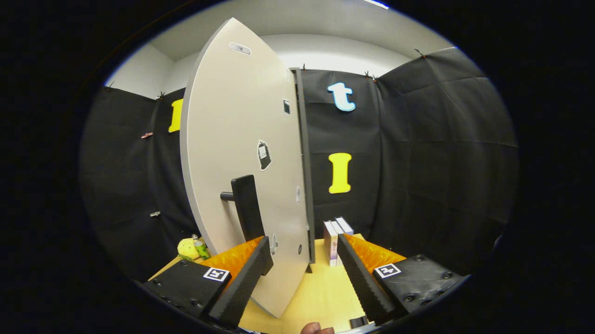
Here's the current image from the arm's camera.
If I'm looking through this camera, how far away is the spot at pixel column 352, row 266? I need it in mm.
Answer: 92mm.
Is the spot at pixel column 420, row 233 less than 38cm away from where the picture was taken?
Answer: No.
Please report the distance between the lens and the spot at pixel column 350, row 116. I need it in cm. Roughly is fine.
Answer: 91cm.
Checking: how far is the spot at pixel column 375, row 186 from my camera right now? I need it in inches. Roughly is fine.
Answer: 39in.
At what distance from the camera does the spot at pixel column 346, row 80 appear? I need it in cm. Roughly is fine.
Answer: 87cm.
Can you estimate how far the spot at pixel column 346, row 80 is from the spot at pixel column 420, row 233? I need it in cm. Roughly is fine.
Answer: 133cm.
